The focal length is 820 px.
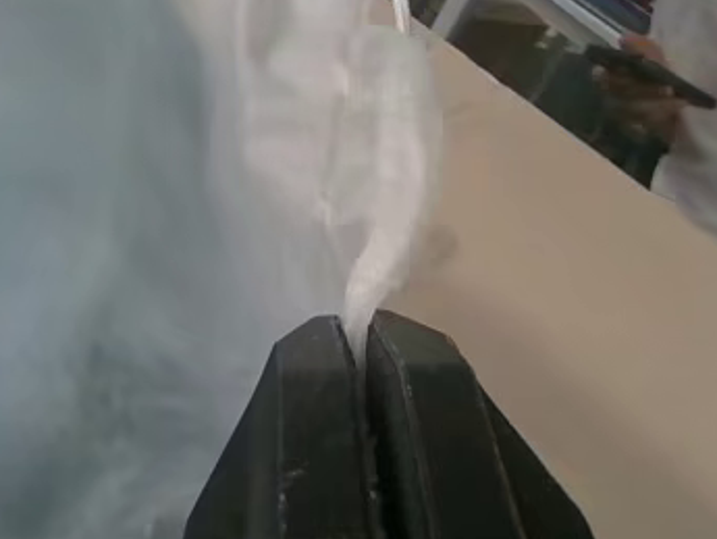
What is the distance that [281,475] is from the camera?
0.065 meters

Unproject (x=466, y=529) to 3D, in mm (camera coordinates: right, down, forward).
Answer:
(8, 19, 62)

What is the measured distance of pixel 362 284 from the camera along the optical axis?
96 mm

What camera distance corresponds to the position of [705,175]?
0.935 m

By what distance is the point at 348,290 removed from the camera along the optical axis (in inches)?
3.77

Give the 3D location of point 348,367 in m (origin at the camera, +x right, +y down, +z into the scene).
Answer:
(-0.001, 0.009, 0.079)

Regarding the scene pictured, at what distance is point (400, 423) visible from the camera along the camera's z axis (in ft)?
0.235

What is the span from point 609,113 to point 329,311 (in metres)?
0.933

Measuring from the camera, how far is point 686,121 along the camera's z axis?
0.936 meters

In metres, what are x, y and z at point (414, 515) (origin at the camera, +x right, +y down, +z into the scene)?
(0.004, 0.019, 0.063)

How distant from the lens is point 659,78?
3.046ft

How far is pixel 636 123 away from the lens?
0.951 meters

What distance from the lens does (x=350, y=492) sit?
0.211 ft

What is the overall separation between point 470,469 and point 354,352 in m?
0.024
